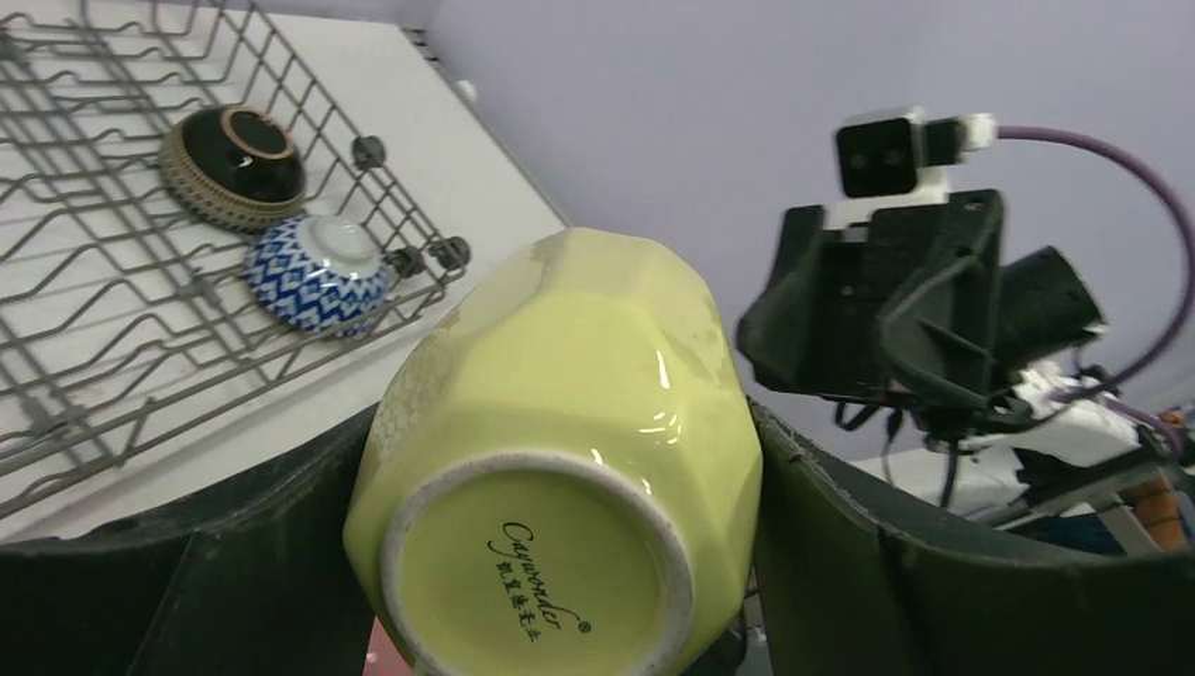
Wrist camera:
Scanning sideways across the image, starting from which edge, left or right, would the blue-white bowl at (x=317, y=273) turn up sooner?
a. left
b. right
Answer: a.
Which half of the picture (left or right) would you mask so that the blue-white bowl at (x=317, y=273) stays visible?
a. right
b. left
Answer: a.
